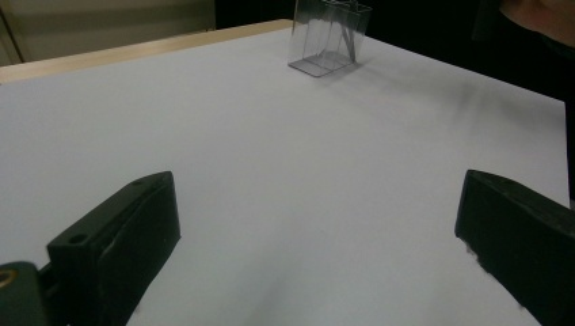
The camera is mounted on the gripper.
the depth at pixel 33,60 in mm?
1196
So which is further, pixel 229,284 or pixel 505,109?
pixel 505,109
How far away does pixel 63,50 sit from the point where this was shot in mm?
1268
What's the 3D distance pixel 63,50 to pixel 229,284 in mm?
1550
